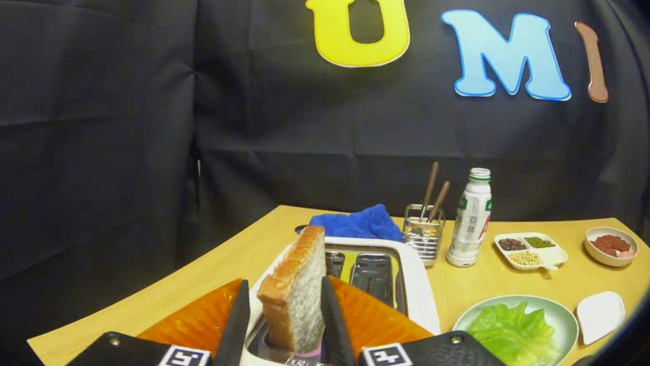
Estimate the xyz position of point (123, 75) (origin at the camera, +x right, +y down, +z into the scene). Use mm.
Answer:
(-551, -345, 553)

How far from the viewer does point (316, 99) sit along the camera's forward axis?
2.378ft

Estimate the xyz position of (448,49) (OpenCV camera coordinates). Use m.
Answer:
(0.338, -0.389, 0.584)

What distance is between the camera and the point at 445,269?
450mm

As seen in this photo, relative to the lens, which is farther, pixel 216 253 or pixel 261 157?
pixel 261 157

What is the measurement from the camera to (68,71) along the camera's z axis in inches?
15.15

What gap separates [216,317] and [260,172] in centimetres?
75.2

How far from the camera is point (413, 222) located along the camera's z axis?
50.1 centimetres

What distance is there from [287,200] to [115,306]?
0.591m

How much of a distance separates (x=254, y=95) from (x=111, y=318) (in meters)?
0.752

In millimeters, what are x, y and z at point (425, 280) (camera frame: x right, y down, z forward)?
(75, 81, 180)

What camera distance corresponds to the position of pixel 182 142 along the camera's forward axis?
816 millimetres

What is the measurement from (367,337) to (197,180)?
0.970 meters

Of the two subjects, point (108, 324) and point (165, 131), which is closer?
point (108, 324)

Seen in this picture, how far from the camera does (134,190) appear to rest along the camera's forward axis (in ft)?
2.152

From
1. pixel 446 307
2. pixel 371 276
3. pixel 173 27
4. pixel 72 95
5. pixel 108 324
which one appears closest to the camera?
pixel 371 276

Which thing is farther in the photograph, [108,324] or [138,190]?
[138,190]

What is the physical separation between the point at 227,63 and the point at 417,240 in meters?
0.795

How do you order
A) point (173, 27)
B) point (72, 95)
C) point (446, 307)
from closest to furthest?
point (446, 307) < point (72, 95) < point (173, 27)

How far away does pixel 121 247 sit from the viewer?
61.5 cm

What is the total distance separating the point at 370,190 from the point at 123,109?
2.422 feet

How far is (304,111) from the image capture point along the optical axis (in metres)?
0.743

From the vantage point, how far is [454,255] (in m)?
0.458
